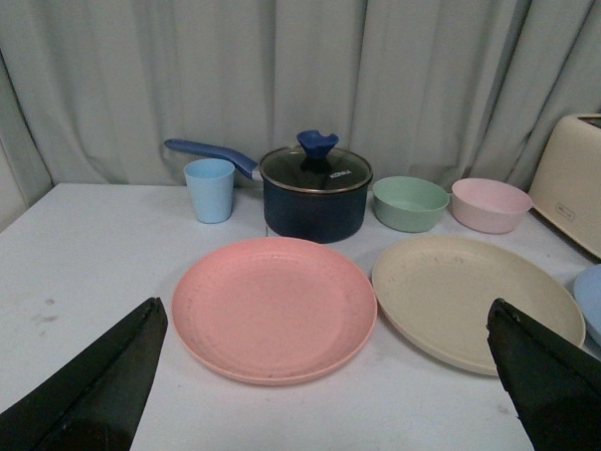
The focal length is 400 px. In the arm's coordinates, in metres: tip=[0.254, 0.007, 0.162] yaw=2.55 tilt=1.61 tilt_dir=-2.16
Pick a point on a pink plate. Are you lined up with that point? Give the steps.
Pink plate: at (273, 311)
Going straight down, the gripper lands: below the picture
Error right in the picture ≈ -0.010 m
Error up in the picture ≈ 0.281 m
Picture right, in the arm's axes = (cos(yaw), sin(yaw)) = (cos(2.55), sin(2.55)) = (-0.830, 0.558)
Picture up, in the arm's axes = (-sin(yaw), cos(yaw)) = (-0.558, -0.830)
Move = error right * picture right + error up * picture up = -0.010 * (-0.830, 0.558) + 0.281 * (-0.558, -0.830) = (-0.148, -0.239) m
Target = tip + move = (0.254, 0.007) + (-0.148, -0.239) = (0.106, -0.232) m
Distance to move = sqrt((-0.148)^2 + (-0.239)^2) = 0.281 m
Lined up (within 0.02 m)? 0.281 >= 0.02, so no
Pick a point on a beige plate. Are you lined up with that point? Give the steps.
Beige plate: at (438, 284)
Going straight down, the gripper lands: below the picture
Error right in the picture ≈ 0.198 m
Error up in the picture ≈ 0.326 m
Picture right, in the arm's axes = (cos(yaw), sin(yaw)) = (cos(2.55), sin(2.55)) = (-0.830, 0.558)
Picture up, in the arm's axes = (-sin(yaw), cos(yaw)) = (-0.558, -0.830)
Move = error right * picture right + error up * picture up = 0.198 * (-0.830, 0.558) + 0.326 * (-0.558, -0.830) = (-0.346, -0.160) m
Target = tip + move = (0.254, 0.007) + (-0.346, -0.160) = (-0.092, -0.153) m
Distance to move = sqrt((-0.346)^2 + (-0.160)^2) = 0.381 m
Lined up (within 0.02 m)? 0.381 >= 0.02, so no
